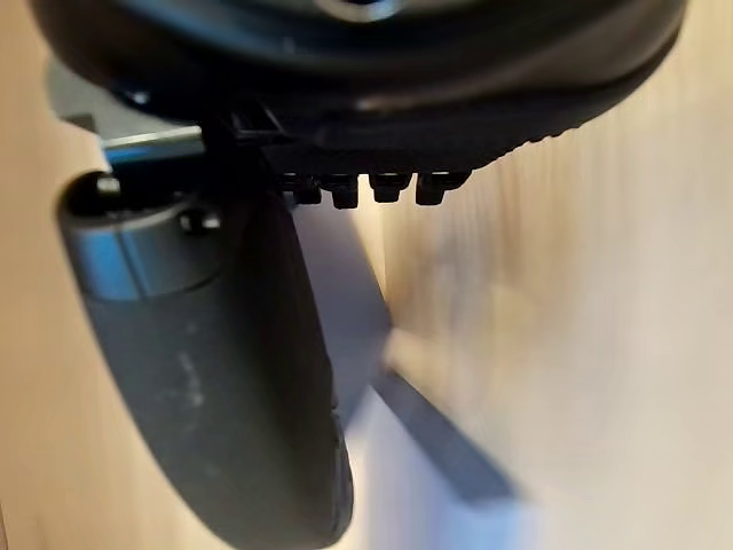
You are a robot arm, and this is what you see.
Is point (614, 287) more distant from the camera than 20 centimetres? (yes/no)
No.

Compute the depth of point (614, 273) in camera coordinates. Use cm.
About 12.3 centimetres.

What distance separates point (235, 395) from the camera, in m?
About 0.061 metres.

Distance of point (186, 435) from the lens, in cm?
About 6.4 centimetres.

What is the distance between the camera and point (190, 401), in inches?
About 2.3 inches.

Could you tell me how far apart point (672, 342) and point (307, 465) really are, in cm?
About 12.0 centimetres.

